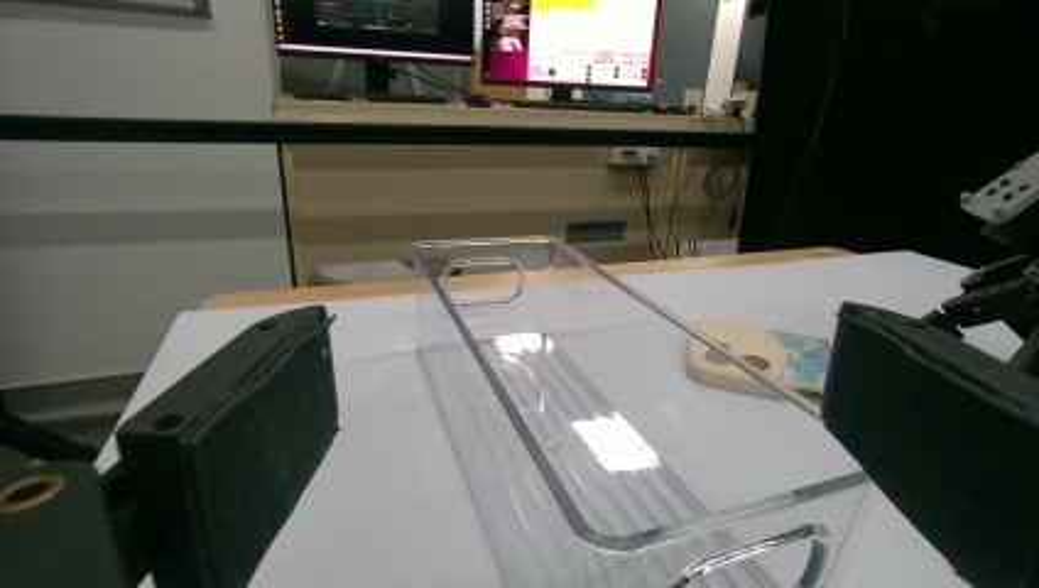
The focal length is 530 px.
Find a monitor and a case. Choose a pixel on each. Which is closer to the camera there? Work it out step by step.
Monitor: at (564, 45), depth ≈ 180.4 cm
Case: at (655, 481), depth ≈ 24.5 cm
Depths: 24.5 < 180.4
Closer: case
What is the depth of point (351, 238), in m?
1.461
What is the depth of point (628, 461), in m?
0.257
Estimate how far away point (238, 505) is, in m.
0.065
